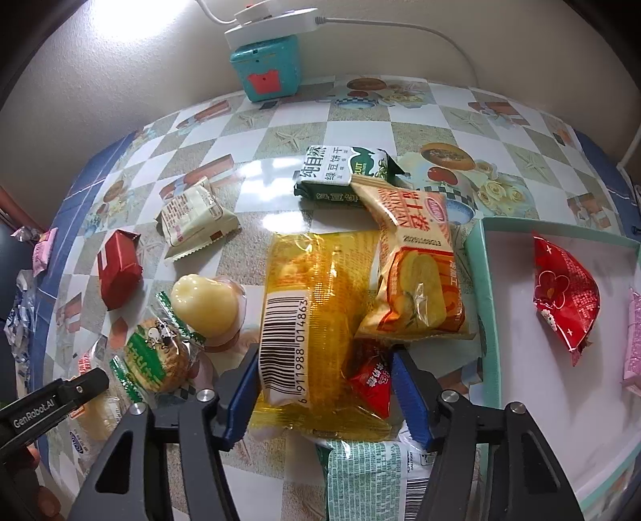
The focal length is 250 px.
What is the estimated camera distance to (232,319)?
145 mm

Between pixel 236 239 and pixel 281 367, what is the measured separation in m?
0.11

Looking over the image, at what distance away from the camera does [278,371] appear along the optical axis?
0.10 m

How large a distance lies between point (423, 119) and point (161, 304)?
0.30 metres

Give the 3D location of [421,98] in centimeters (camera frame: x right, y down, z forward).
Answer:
(12.2, -23.2, 22.9)

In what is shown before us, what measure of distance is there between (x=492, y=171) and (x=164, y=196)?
32.9 cm

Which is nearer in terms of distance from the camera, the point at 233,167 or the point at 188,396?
the point at 188,396

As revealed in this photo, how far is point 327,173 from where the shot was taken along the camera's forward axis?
15.6 centimetres

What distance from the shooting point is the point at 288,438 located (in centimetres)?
12.0

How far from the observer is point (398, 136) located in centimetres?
19.9

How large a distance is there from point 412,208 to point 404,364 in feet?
0.26

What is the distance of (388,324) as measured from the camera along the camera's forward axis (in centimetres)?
10.4

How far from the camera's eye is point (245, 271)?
16.4cm

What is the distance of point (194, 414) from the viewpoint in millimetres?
62

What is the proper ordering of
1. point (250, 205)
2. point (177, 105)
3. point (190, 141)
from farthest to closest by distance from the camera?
1. point (177, 105)
2. point (190, 141)
3. point (250, 205)

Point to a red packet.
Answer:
[565,296]

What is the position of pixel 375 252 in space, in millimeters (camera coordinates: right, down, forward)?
(26, -15, 121)
